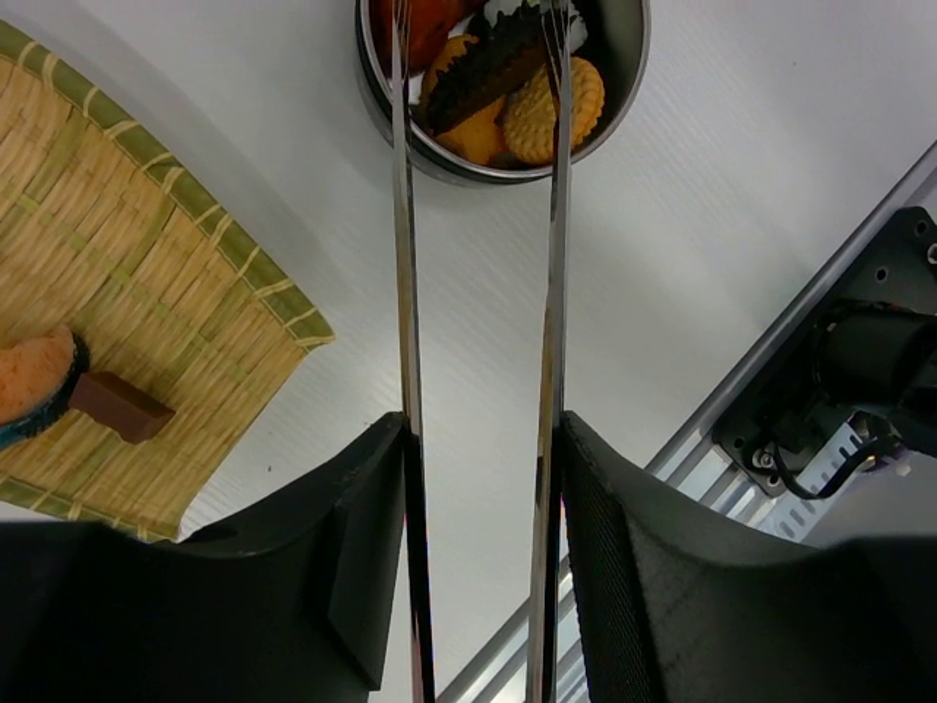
Question: lateral offset of the yellow woven tray at (147, 265) from the gripper fingers in centimeters? Roughly is fine.
Answer: left by 15

Question: Looking at this frame, how far are the fingertips from the steel lunch box at (439, 158) in centimeters? Roughly is fine.
Answer: 13

Question: Give the depth of the yellow woven tray at (147, 265) relative to the camera. Use centimeters. Roughly is fine.
Answer: 25

